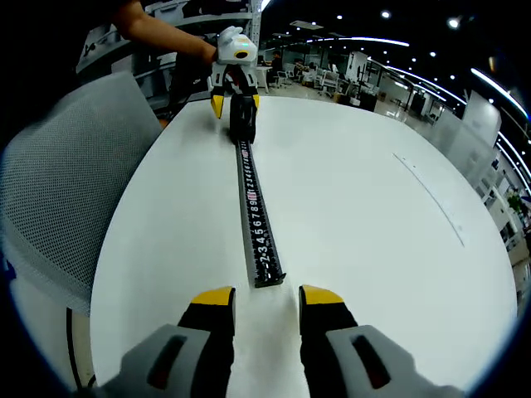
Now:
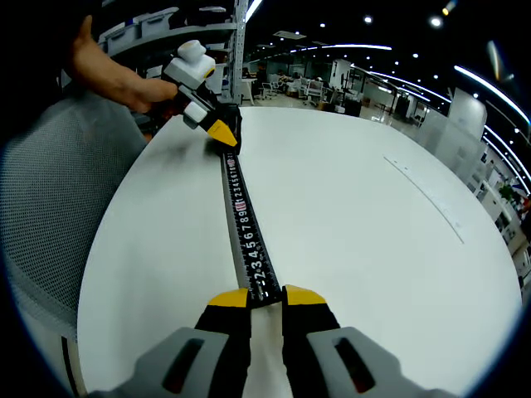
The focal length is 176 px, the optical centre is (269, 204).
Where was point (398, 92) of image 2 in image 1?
[414, 89]
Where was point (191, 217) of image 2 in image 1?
[205, 203]
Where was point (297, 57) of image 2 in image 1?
[313, 47]
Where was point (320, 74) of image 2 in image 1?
[336, 65]
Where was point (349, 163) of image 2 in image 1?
[359, 159]
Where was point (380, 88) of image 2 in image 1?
[396, 83]
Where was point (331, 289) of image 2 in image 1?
[331, 278]
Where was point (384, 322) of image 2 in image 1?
[378, 314]
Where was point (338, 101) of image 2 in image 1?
[353, 93]
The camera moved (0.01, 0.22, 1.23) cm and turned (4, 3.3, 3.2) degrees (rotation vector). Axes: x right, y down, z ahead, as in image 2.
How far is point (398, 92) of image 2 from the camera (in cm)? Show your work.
Same point in image 1: (414, 89)
Lens distortion: too large to triangulate
Depth by eye ≈ 369.8 cm
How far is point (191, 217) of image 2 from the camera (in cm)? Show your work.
Same point in image 1: (205, 203)
Lens distortion: too large to triangulate
Depth by eye ≈ 18.4 cm
